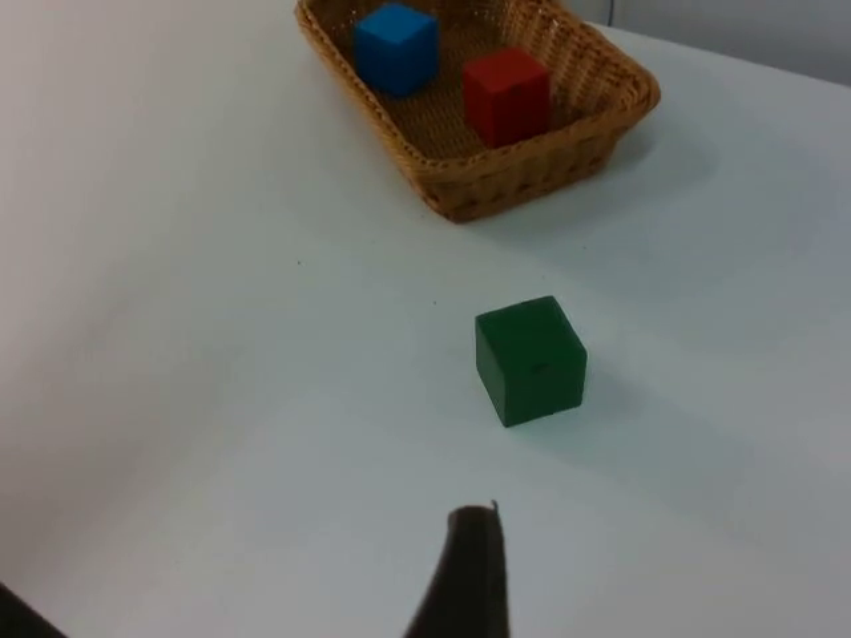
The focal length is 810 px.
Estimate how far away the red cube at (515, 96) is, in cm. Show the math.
True size ~ 6.7 cm
Edge pixels: (464, 101), (548, 93)
Size in the image = sqrt((548 - 464)**2 + (101 - 93)**2) = 84 px
Distance = focal length * true size / size in the image = 810 * 6.7 / 84 = 64.6 cm
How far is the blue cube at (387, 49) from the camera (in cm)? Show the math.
True size ~ 6.8 cm
Edge pixels: (355, 49), (438, 49)
Size in the image = 438 - 355 = 83 px
Distance = focal length * true size / size in the image = 810 * 6.8 / 83 = 66.4 cm
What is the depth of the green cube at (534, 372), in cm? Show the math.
True size ~ 6.6 cm
Edge pixels: (515, 304), (547, 414)
Size in the image = sqrt((547 - 515)**2 + (414 - 304)**2) = 115 px
Distance = focal length * true size / size in the image = 810 * 6.6 / 115 = 46.5 cm
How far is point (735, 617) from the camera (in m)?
0.39
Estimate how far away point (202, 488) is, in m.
0.46
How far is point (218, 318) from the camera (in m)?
0.54
